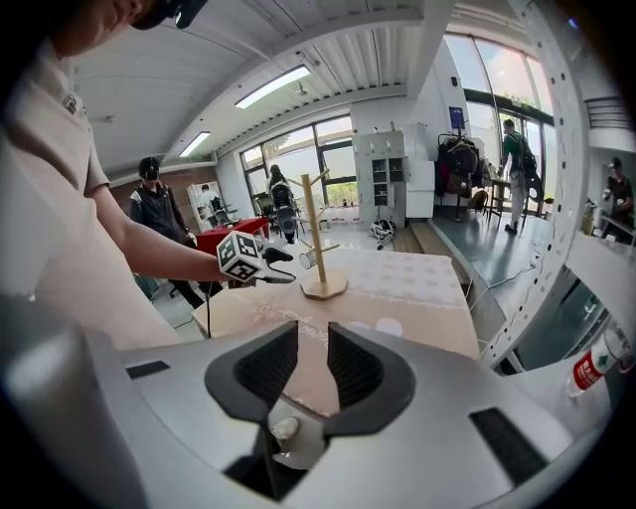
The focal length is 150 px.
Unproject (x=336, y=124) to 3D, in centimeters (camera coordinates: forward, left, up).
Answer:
(283.6, -45.8, 288.2)

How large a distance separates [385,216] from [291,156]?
2714 mm

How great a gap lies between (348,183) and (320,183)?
27.56 inches

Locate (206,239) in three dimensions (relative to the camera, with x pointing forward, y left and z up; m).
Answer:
(1.440, 1.216, 0.125)

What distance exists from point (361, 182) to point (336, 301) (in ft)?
9.550

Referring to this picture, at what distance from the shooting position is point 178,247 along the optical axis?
24.9 cm

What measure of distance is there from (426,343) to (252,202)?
4749 mm

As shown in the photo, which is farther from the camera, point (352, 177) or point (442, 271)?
point (352, 177)

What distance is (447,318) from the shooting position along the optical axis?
0.898ft

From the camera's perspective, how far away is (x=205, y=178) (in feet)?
12.266

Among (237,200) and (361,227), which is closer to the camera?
(361,227)

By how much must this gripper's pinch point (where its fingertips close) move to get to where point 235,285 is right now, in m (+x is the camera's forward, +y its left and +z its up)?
(0.241, 0.199, -0.036)

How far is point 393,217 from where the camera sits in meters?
2.762

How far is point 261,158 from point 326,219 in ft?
8.235

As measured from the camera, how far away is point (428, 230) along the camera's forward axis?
218.5cm

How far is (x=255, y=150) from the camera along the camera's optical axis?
360.4cm

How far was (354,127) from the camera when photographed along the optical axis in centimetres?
247.5

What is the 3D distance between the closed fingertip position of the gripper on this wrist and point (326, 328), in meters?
0.263

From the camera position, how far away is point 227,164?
3787 millimetres

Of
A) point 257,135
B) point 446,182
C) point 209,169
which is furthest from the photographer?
point 209,169

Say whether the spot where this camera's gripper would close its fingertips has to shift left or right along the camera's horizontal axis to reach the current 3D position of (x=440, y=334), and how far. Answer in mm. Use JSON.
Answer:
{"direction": "right", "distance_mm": 278}

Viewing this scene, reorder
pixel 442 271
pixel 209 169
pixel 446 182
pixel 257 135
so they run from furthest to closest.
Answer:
pixel 209 169
pixel 257 135
pixel 446 182
pixel 442 271

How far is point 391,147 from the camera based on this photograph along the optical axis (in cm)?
225.4

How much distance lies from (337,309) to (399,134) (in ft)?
10.427

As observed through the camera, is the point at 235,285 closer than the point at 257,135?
Yes

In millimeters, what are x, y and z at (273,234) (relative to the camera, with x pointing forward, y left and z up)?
(3505, 1020, 391)

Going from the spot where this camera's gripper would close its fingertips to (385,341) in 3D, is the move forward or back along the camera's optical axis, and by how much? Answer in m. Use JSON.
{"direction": "back", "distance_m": 0.034}
